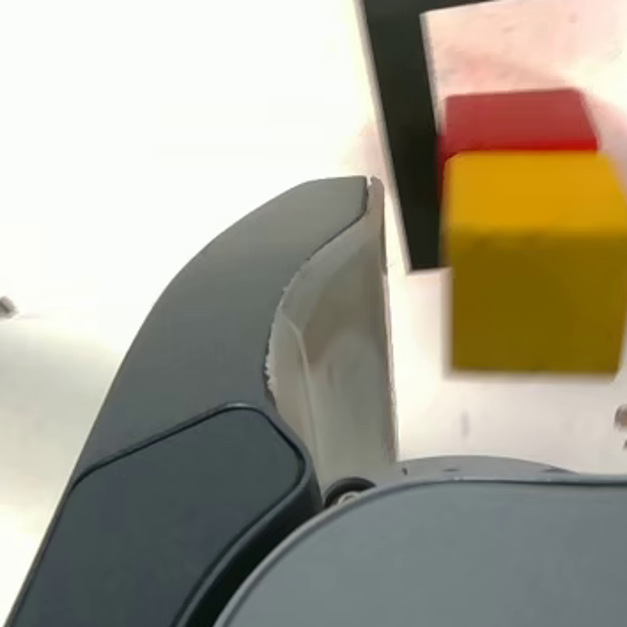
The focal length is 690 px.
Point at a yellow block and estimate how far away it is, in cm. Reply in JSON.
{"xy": [541, 224], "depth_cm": 14.6}
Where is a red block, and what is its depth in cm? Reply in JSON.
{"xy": [528, 121], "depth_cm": 18.7}
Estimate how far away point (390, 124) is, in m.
0.22
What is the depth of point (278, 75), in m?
0.21
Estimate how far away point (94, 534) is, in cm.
6.4
